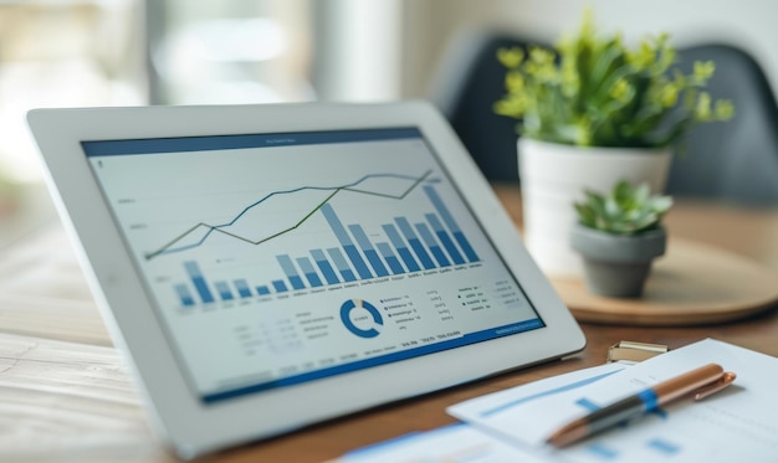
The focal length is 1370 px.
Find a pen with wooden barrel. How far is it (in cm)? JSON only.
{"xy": [644, 404], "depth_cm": 68.0}
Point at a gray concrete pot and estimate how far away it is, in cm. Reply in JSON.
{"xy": [617, 260], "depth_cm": 86.3}
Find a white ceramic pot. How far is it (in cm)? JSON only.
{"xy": [568, 186], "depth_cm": 95.6}
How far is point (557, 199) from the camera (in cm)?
96.4
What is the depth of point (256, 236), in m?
0.724
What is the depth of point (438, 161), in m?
0.846
